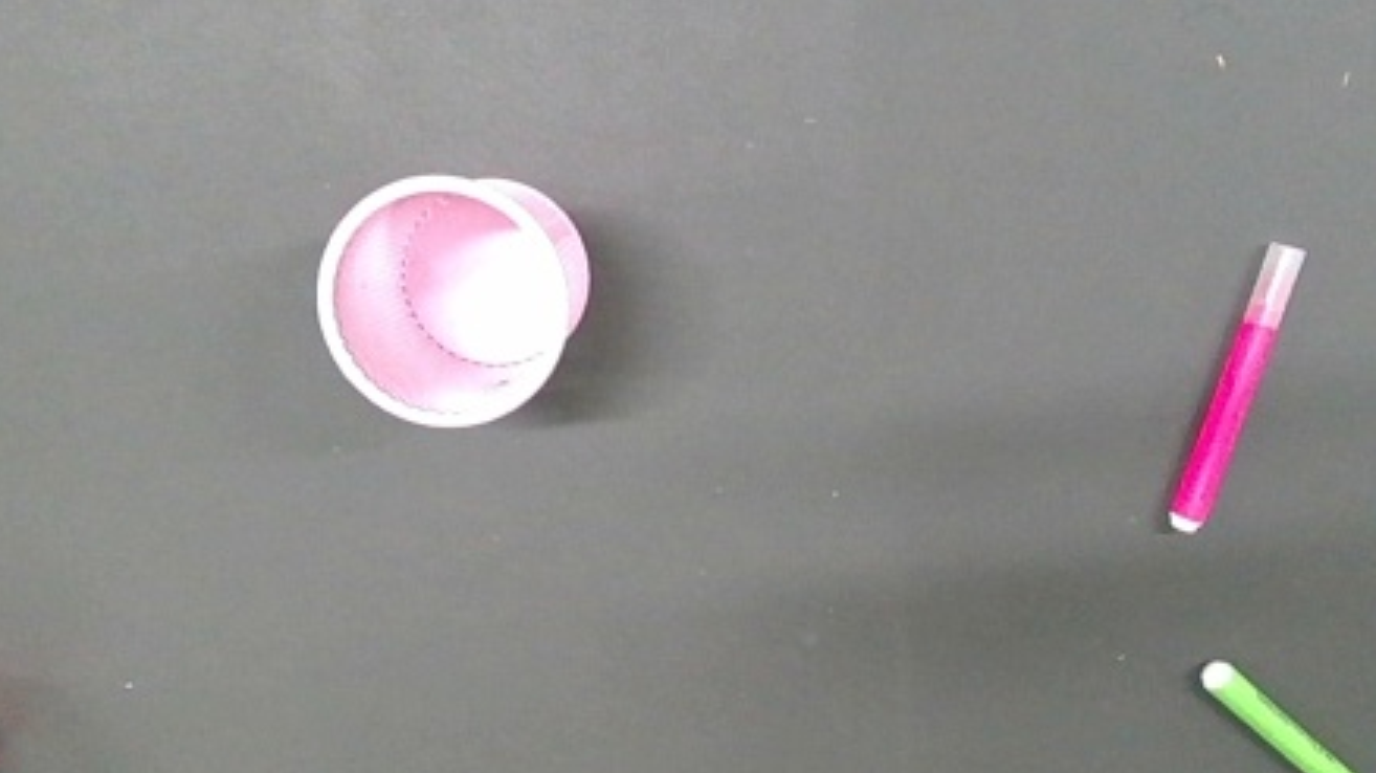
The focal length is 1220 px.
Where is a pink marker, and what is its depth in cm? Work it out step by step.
Pixel: (1251, 347)
Edge pixels: (1182, 532), (1290, 247)
Size in pixels = √((1290 - 1182)² + (532 - 247)²) = 305 px
Physical size ≈ 13.3 cm
Depth = focal length × physical size / size in pixels = 1220 × 13.3 / 305 = 53.2 cm
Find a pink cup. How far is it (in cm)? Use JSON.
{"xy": [457, 278], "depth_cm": 52.6}
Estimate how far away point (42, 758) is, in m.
0.587
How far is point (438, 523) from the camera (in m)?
0.558
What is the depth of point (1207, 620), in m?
0.573
